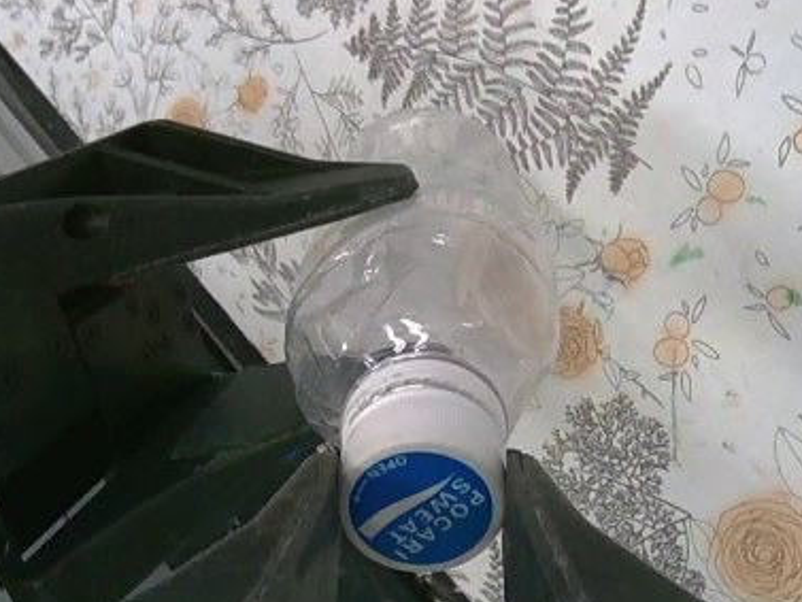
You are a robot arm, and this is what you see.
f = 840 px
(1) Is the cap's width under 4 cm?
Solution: yes
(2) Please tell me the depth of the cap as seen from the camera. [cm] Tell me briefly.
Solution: Depth: 13.7 cm.
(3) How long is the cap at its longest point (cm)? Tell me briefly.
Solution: Around 3.7 cm, longest side.
